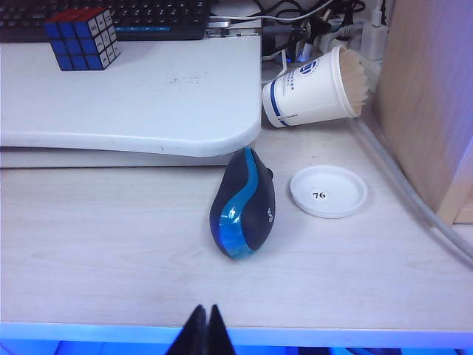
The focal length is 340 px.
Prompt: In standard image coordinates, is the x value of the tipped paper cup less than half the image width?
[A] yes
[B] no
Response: B

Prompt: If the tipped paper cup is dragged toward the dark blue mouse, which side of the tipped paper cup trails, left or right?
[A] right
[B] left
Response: A

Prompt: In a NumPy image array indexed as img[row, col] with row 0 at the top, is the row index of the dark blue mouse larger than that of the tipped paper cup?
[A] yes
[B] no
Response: A

